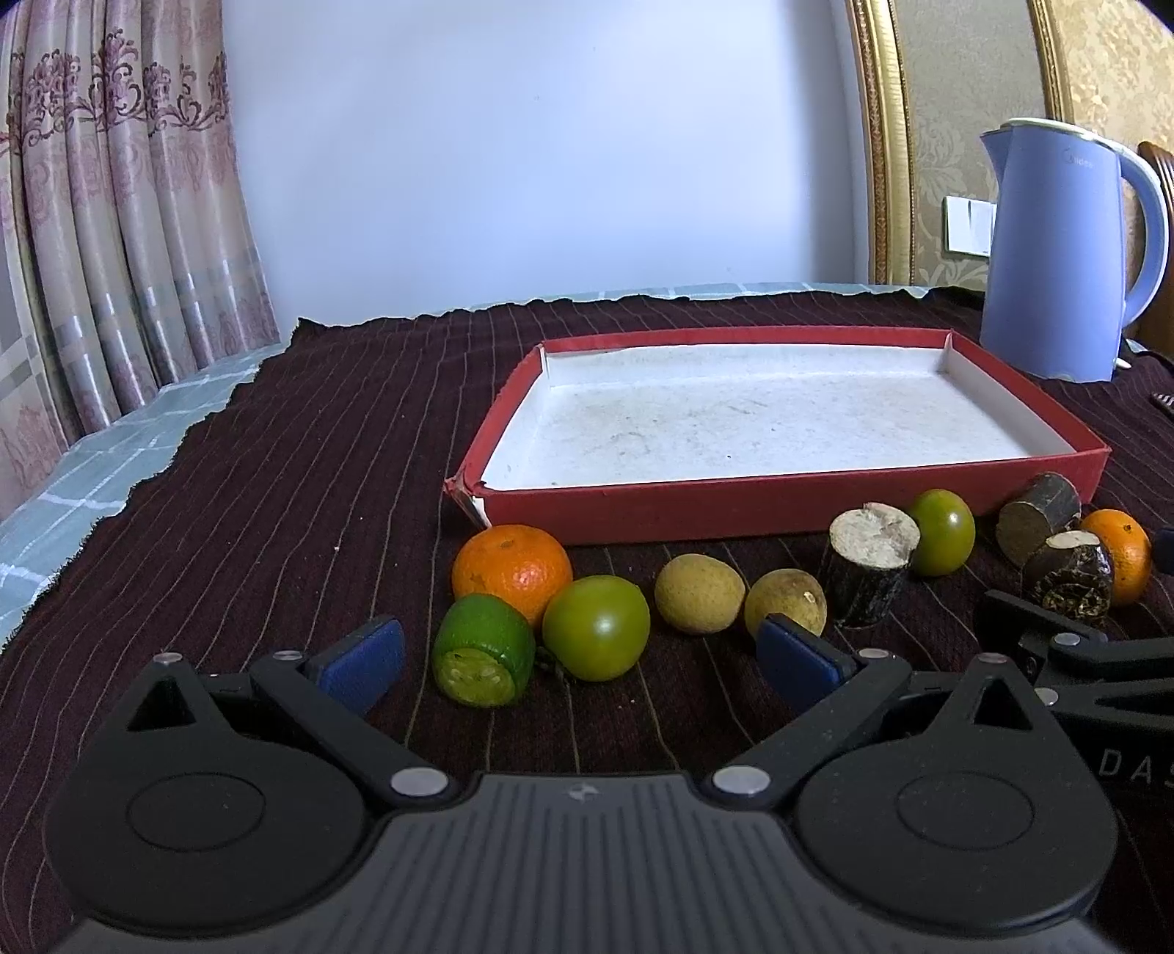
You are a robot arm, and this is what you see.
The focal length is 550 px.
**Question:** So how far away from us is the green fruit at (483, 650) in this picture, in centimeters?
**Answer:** Around 15.1 cm

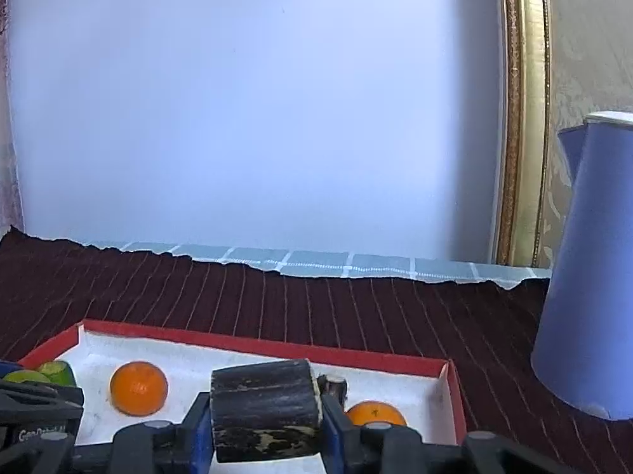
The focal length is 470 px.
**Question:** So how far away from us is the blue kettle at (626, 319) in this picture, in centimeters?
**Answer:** Around 27.5 cm

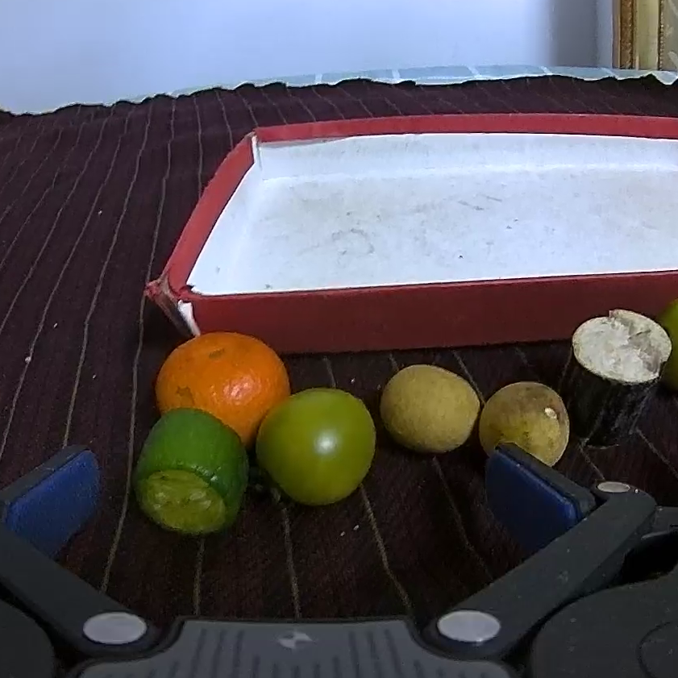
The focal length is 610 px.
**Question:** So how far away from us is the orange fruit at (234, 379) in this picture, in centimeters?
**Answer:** Around 18.3 cm

